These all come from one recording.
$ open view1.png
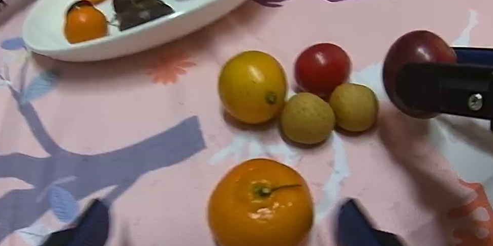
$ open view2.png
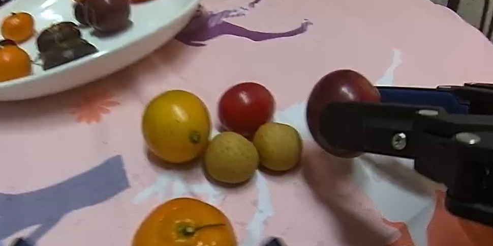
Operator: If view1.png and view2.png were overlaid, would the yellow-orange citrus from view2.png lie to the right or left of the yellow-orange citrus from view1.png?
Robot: left
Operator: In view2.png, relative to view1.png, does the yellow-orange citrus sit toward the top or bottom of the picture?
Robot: bottom
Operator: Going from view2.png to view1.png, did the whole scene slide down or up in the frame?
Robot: up
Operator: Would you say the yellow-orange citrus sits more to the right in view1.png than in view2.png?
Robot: yes
